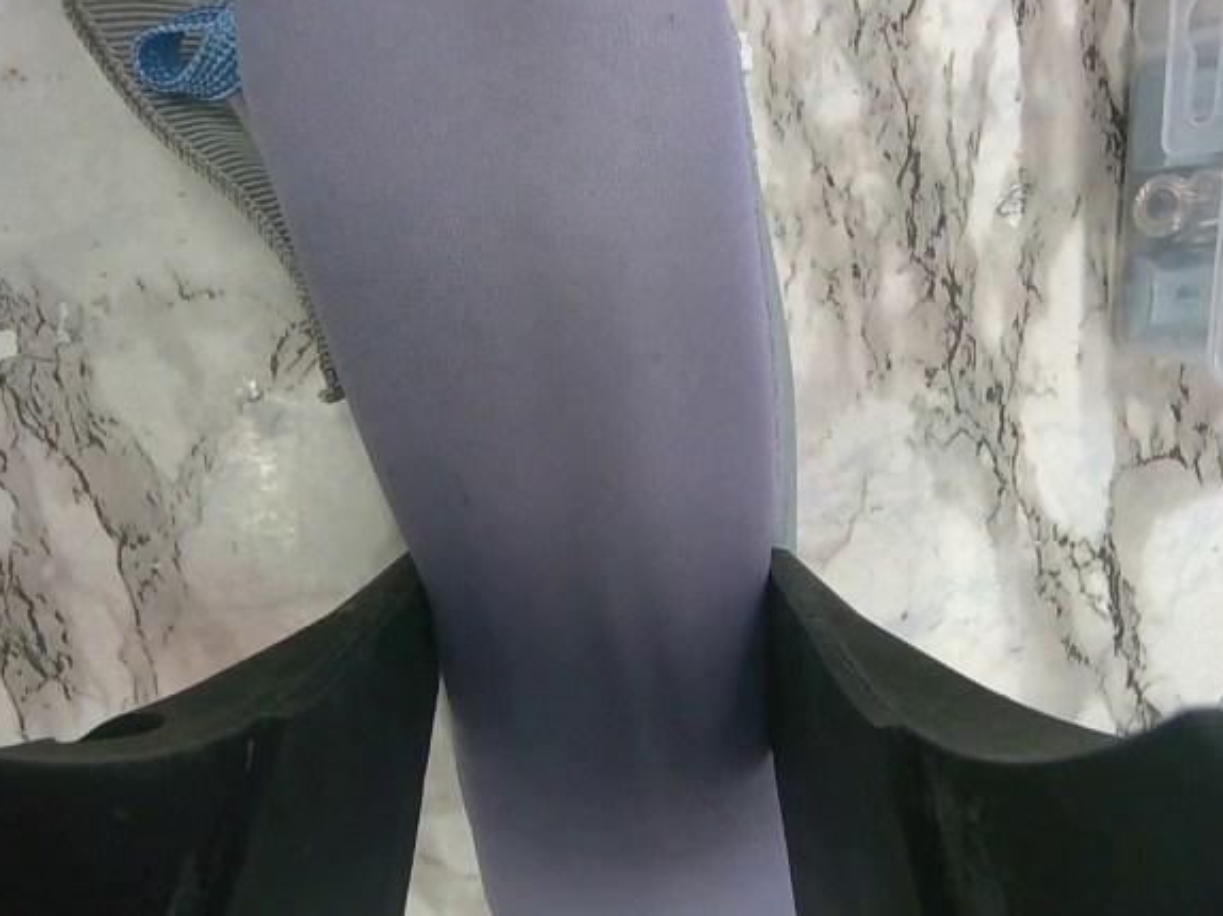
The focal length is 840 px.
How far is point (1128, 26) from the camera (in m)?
0.175
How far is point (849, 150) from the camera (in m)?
0.170
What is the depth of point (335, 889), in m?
0.087
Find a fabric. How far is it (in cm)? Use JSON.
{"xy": [499, 131], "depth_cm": 10.2}
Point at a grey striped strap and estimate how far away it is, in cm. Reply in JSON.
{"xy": [205, 131], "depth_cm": 13.2}
